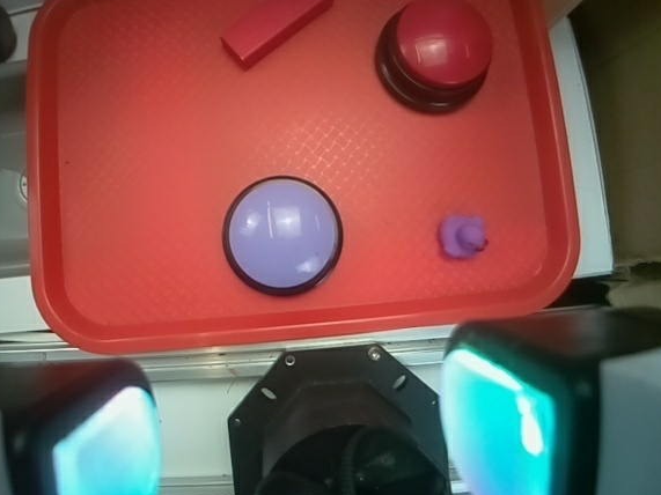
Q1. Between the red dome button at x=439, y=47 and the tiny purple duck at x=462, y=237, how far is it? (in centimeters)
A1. 13.9cm

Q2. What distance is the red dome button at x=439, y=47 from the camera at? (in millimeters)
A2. 267mm

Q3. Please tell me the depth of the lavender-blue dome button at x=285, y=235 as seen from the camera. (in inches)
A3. 10.3in

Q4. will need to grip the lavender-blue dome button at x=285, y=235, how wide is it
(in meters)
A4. 0.081m

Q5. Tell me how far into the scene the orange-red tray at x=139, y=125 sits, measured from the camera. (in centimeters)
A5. 29.8cm

